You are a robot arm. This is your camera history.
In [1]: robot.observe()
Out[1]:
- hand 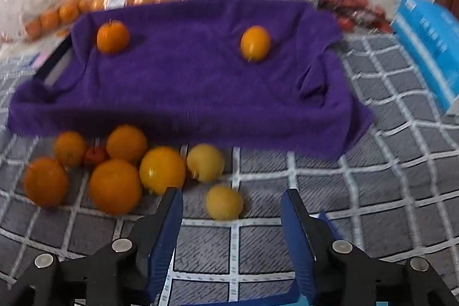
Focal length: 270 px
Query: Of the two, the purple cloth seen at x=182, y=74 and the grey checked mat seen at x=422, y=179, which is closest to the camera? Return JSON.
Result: {"estimate": "grey checked mat"}
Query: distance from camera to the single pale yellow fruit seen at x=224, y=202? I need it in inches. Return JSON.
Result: {"estimate_in": 6.6}
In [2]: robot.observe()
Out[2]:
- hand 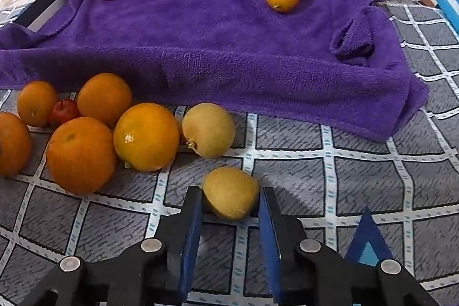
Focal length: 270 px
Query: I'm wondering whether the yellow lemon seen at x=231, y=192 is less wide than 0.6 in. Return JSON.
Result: {"estimate": false}
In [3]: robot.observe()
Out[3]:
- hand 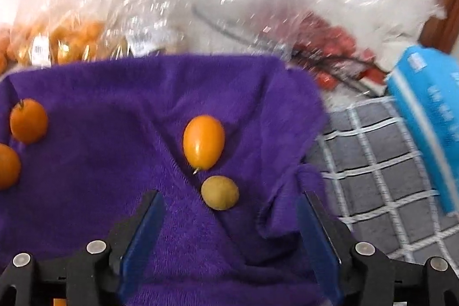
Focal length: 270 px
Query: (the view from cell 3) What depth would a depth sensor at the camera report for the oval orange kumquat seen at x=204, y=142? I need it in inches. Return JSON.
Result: {"estimate_in": 7.5}
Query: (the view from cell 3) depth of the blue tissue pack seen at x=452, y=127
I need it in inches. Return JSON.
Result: {"estimate_in": 6.5}
